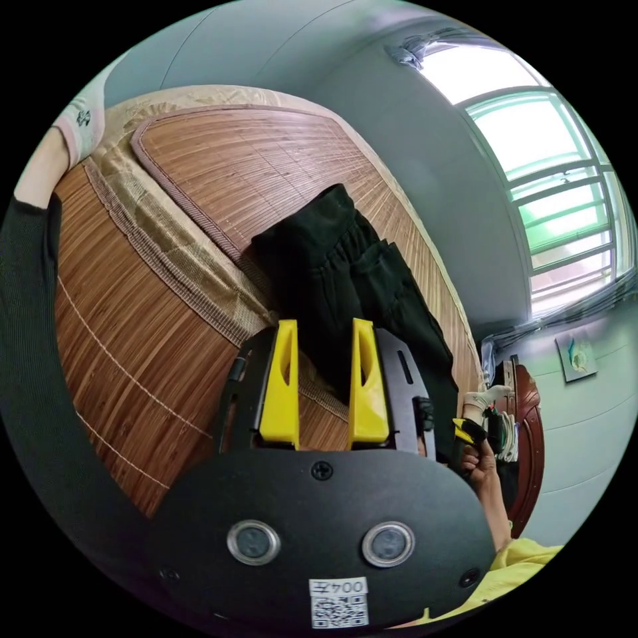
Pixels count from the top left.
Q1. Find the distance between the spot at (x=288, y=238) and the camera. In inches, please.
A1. 7.0 in

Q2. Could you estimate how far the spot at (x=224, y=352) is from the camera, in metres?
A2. 0.159 m

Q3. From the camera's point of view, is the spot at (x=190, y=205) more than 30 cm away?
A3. no

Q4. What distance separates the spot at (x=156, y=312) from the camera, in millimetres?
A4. 125 mm

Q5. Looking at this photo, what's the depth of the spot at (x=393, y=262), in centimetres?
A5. 33.5 cm

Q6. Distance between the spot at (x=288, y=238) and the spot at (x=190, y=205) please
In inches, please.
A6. 4.7 in

